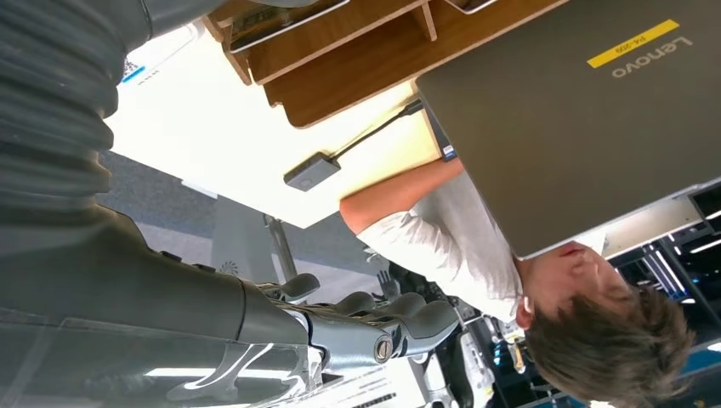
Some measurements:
When you look at this picture and think about how far things are from the camera, which would you say is nearer, the spot at pixel (489, 236) or the spot at pixel (319, 109)? the spot at pixel (319, 109)
If I'm looking through this camera, how far away is the spot at pixel (390, 290)? 207.7 cm
Distance of the spot at pixel (434, 218) relative to the spot at pixel (390, 290)? 147.9 cm
The spot at pixel (452, 181) is how far from the camera? 66.8 cm
